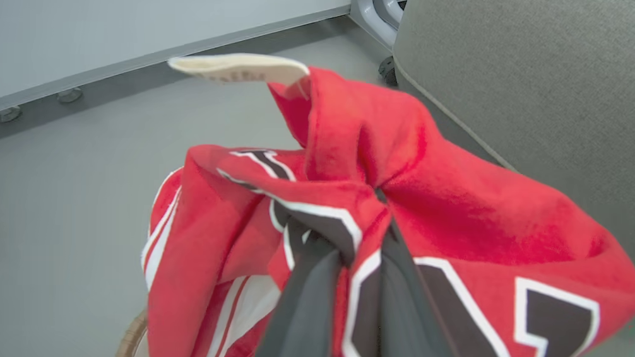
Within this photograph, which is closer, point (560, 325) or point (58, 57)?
point (560, 325)

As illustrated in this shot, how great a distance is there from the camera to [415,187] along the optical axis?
0.294 ft

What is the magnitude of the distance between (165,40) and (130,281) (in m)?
0.37

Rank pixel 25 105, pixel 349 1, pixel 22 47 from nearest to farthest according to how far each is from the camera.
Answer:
pixel 22 47, pixel 25 105, pixel 349 1

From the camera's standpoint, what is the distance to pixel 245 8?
0.54m

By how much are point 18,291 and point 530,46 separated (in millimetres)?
651

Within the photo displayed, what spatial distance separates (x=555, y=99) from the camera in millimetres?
302

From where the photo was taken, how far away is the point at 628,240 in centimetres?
29.3

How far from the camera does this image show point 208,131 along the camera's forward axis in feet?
1.75

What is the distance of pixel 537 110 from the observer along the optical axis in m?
0.32

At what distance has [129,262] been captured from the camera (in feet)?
1.34

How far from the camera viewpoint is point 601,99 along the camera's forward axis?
26.8 centimetres

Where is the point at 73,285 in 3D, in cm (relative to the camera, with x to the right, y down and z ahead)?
(-29.5, 13.0, 38.9)

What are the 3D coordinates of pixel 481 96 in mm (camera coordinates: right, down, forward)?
(210, -105, 375)

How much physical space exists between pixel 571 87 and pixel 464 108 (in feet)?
0.44

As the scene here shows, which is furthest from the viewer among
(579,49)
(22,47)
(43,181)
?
(43,181)

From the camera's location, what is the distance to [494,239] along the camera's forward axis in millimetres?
96

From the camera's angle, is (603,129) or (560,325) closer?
(560,325)

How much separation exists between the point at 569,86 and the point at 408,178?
1.045 feet

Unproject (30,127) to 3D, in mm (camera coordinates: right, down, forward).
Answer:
(-459, -83, 515)

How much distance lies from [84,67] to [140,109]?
9.7cm

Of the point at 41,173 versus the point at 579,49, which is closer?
the point at 579,49

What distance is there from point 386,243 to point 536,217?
0.06 metres
